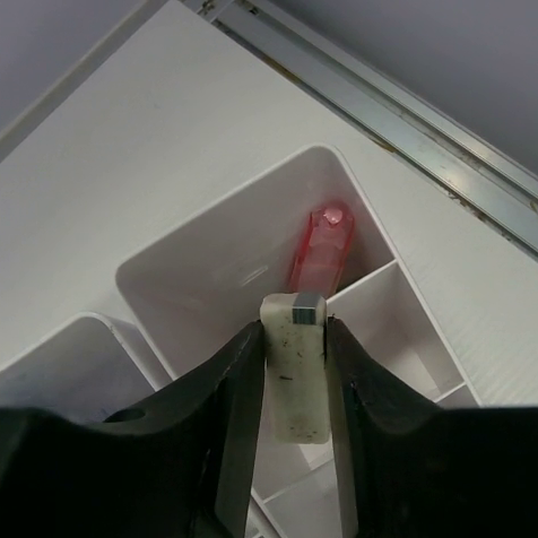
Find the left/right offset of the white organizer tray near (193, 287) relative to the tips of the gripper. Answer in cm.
4.5 cm left
